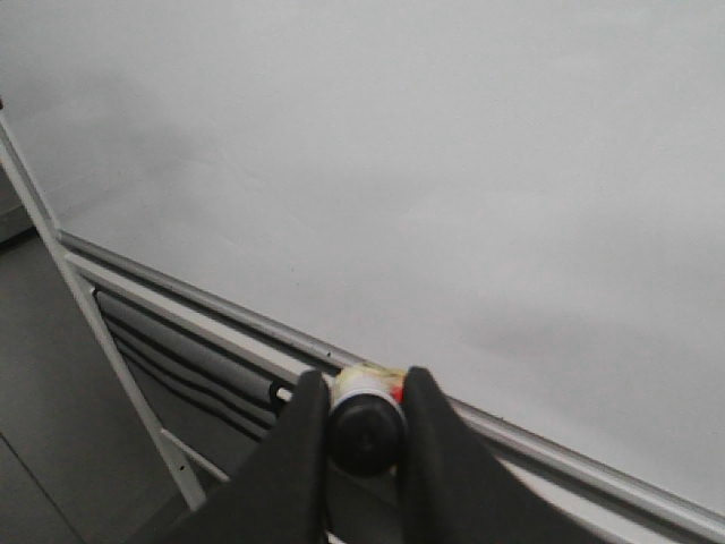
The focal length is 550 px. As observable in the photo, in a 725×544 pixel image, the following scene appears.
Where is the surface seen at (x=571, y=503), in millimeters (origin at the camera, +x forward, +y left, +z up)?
(360, -131, -157)

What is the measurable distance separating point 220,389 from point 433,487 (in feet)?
2.07

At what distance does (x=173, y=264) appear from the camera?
569 mm

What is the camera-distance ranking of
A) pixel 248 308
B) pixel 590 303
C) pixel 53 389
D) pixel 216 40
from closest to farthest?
pixel 590 303 → pixel 216 40 → pixel 248 308 → pixel 53 389

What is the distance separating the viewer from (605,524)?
0.35 meters

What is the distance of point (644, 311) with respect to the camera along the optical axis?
0.840 ft

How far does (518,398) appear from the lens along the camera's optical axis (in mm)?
341

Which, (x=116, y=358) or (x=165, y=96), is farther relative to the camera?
(x=116, y=358)

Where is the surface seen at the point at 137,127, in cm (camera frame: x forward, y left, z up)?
(47.1, 19.4, 11.2)

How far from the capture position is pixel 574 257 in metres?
0.27

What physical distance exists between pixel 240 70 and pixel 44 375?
31.96 inches

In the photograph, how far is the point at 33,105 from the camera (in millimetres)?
589

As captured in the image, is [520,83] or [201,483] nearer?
[520,83]

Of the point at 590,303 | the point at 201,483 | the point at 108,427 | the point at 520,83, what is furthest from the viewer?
the point at 201,483

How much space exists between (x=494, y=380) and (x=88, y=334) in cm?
85.5

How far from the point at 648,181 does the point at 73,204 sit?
63.1 centimetres

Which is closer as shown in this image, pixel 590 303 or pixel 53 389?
pixel 590 303

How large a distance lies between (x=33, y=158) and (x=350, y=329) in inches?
19.33

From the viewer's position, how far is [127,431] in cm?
110.7

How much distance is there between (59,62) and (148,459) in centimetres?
91.5

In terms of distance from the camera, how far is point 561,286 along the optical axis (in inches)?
10.95

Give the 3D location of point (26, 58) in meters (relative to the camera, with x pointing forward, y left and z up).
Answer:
(0.542, 0.330, 0.196)

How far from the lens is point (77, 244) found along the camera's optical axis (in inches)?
27.91
